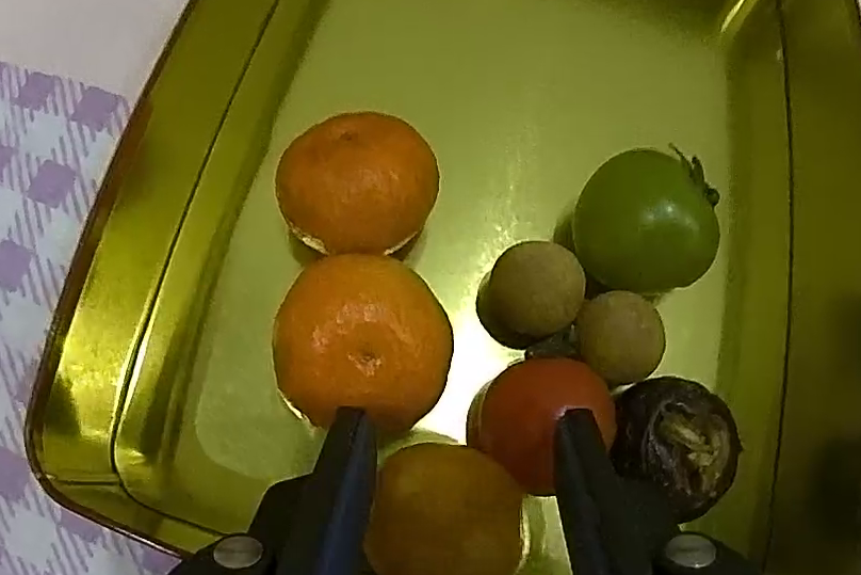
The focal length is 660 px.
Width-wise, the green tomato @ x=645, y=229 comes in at 36 millimetres.
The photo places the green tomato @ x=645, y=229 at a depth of 152 millimetres.
